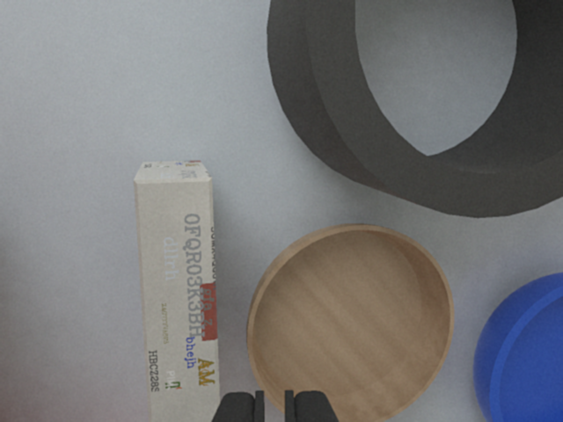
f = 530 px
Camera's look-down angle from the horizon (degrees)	74
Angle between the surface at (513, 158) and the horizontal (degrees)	90
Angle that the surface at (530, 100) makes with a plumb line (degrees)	0
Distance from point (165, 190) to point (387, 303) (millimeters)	98
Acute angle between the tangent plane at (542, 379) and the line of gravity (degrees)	90
